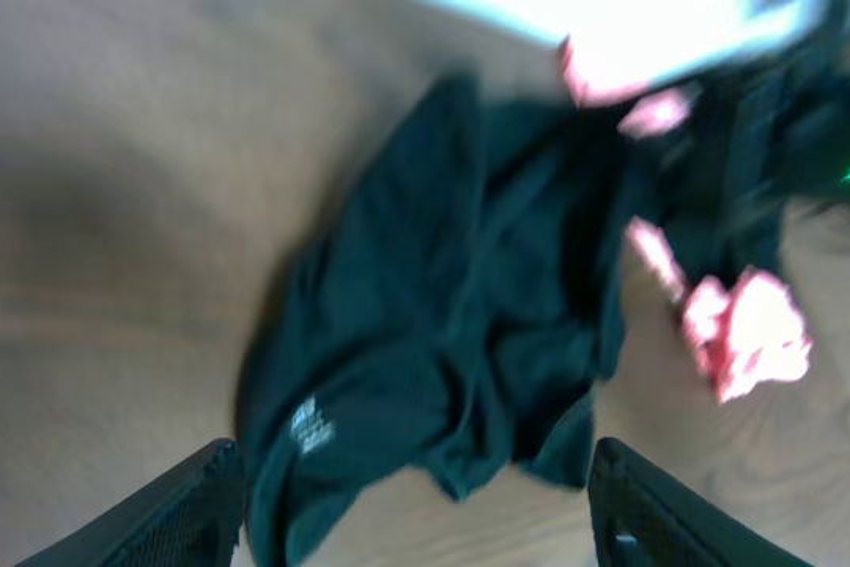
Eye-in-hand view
left or right for the garment near (x=436, y=329)
A: left B: right
B: right
Forward gap along the tool axis between gripper tips and the garment near (x=436, y=329)?
A: 0.144 m B: 0.083 m C: 0.048 m D: 0.247 m
D: 0.247 m
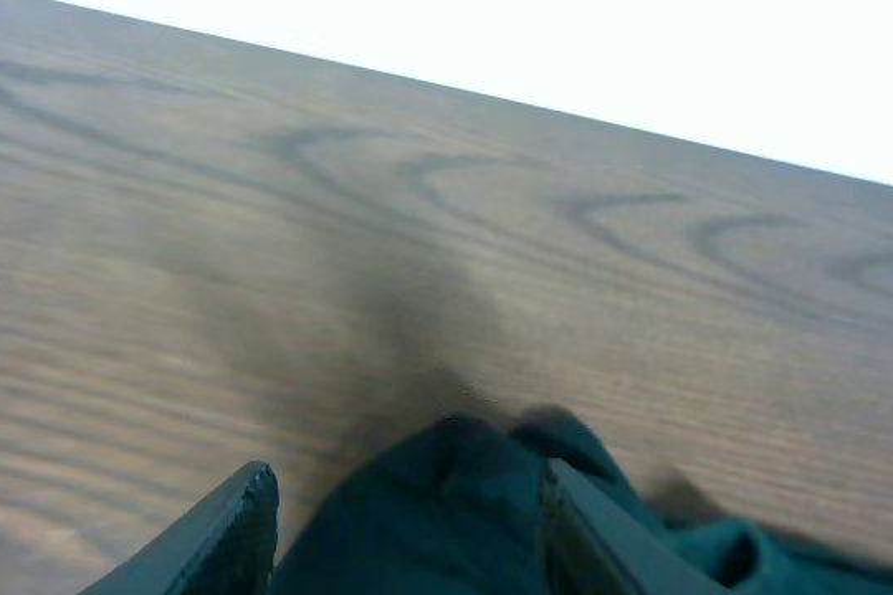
left or right for the black T-shirt near (x=475, y=506)
A: right B: left
A: right
Forward gap along the tool axis between gripper tips and the black T-shirt near (x=475, y=506)?
A: 0.070 m B: 0.107 m
B: 0.107 m
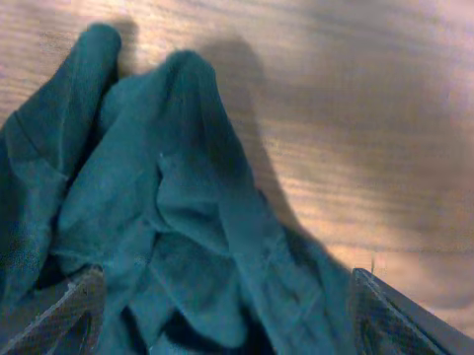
left or right for the rumpled garment near (x=171, y=217)
A: right B: left
B: left
Forward gap along the tool axis between gripper tips and the rumpled garment near (x=171, y=217)?
A: 0.028 m B: 0.091 m C: 0.162 m D: 0.051 m
B: 0.091 m
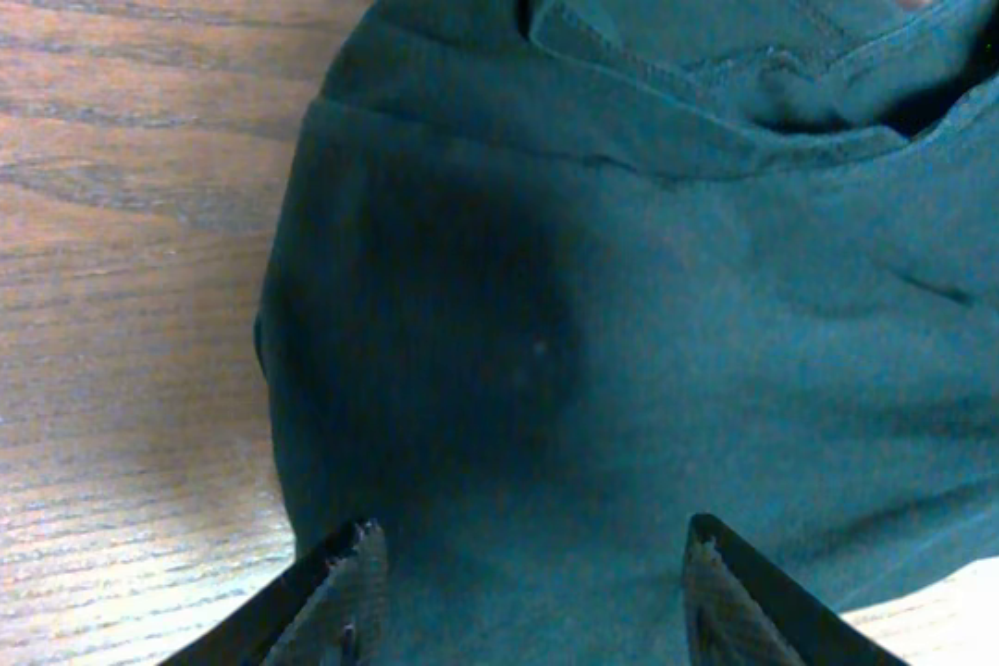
left or right for the cloth near (x=668, y=317)
A: left B: right
B: right
Forward gap along the tool axis between gripper tips and the cloth near (x=668, y=317)?
A: 0.076 m B: 0.152 m C: 0.108 m
A: 0.076 m
